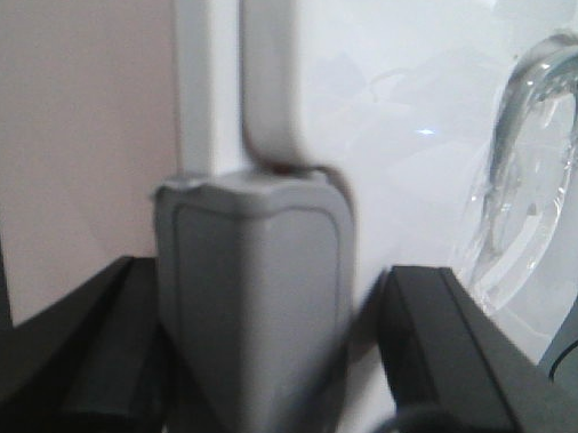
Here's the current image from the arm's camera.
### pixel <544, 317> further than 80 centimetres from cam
Nope.

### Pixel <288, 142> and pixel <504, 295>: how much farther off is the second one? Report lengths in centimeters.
17.4 centimetres.

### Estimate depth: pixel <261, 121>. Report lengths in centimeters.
8.6 centimetres.

